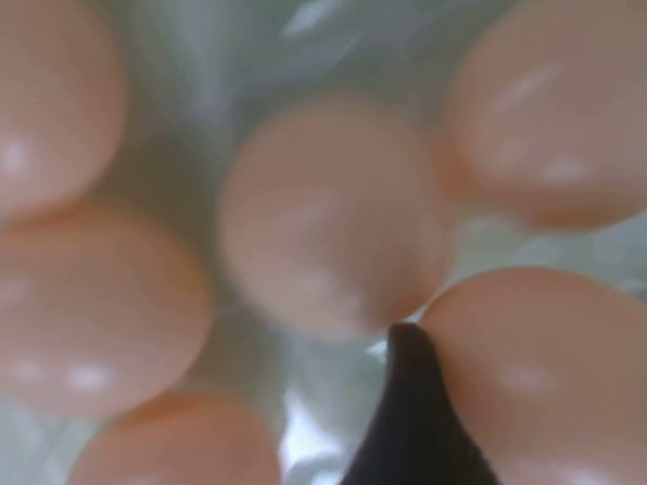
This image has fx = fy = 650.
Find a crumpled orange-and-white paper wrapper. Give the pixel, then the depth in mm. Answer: I don't see the crumpled orange-and-white paper wrapper anywhere in the frame.
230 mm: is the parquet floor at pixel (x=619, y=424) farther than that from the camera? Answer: I can't spot any parquet floor.
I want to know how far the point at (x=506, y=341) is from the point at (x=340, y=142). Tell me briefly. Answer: Close to 45 mm.
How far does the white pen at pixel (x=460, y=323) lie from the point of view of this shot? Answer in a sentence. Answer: I don't see the white pen anywhere in the frame.
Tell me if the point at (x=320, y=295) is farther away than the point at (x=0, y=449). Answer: No
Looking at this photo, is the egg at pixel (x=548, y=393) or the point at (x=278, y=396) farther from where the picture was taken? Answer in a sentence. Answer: The point at (x=278, y=396) is further away.
